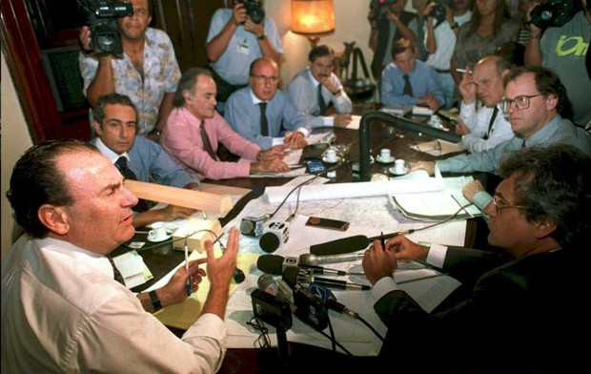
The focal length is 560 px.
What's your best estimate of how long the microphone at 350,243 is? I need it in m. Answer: 0.31 meters, roughly.
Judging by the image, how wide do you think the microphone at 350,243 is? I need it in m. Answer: About 0.04 meters.
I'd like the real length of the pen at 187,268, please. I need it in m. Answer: I'd guess 0.15 meters.
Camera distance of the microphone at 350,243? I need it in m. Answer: The depth is 1.67 meters.
